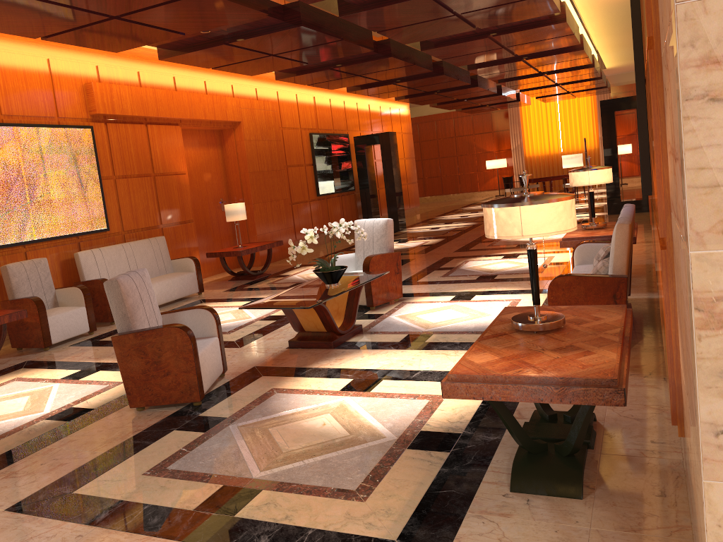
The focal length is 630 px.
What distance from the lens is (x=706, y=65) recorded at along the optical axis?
1472mm

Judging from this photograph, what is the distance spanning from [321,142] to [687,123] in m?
13.4

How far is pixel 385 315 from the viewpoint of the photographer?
6.57 meters

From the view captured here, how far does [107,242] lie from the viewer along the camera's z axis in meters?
8.75

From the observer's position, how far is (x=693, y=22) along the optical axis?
4.82ft

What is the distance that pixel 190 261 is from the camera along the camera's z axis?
9.23m

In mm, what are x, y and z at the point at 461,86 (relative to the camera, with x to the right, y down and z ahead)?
(2437, -3893, 15262)

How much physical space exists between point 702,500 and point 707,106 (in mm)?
1001

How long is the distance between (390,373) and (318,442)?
1.18m

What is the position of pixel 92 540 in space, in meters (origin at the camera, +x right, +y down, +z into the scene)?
(-1.21, 1.32, 2.81)

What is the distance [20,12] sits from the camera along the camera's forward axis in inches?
221

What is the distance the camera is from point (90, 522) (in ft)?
9.76

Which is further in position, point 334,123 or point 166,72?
point 334,123

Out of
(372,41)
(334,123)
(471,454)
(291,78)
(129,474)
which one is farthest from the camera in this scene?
(334,123)

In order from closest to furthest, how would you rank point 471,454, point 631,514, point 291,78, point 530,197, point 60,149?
point 631,514, point 530,197, point 471,454, point 60,149, point 291,78

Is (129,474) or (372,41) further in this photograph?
(372,41)

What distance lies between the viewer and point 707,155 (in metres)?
1.50

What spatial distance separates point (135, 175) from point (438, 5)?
5086 millimetres

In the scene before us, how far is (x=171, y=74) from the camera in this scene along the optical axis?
33.4ft

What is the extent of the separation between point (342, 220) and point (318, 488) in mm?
3186

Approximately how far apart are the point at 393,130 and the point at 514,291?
12.7m

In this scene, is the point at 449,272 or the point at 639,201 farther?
the point at 639,201

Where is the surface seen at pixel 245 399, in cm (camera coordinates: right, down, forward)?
(-83, 110, 446)
